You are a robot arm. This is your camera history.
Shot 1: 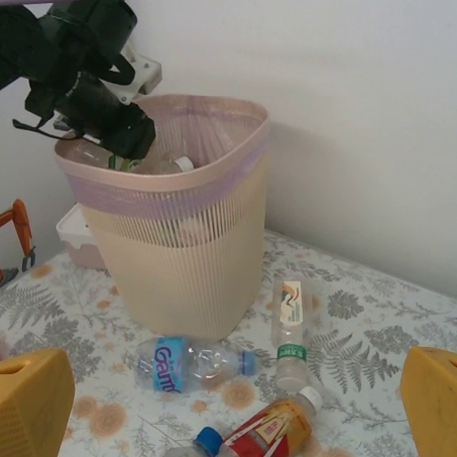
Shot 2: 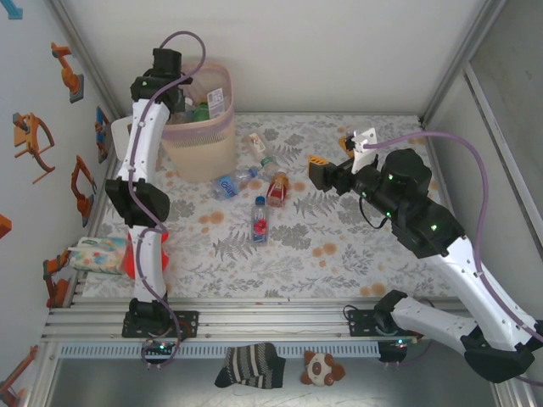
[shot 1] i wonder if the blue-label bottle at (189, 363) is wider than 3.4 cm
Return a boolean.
True
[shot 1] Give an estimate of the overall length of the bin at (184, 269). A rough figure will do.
37 cm
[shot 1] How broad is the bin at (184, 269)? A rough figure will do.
25 cm
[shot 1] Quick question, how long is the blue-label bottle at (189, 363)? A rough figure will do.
17 cm
